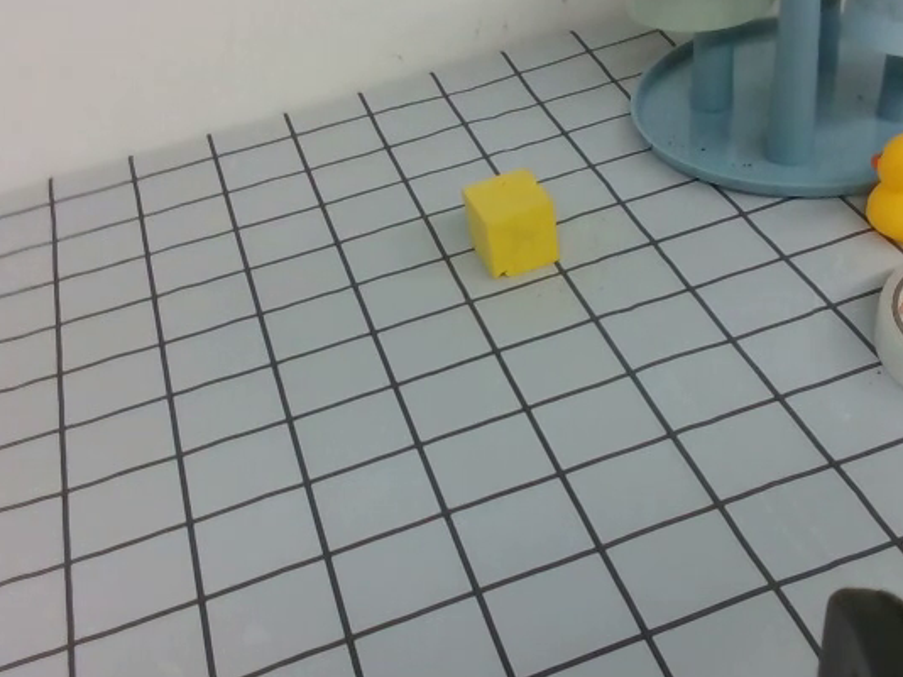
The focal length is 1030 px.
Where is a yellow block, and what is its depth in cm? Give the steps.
Pixel: (511, 209)
Endpoints: (500, 175), (524, 272)
Size in pixels = √((524 − 500)² + (272 − 175)²) = 100 px
True size ≈ 4.8 cm
Distance = focal length × true size ÷ size in pixels = 1030 × 4.8 ÷ 100 = 49.4 cm
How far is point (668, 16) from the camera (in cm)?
53.3
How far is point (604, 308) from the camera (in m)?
0.474
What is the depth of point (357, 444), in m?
0.429
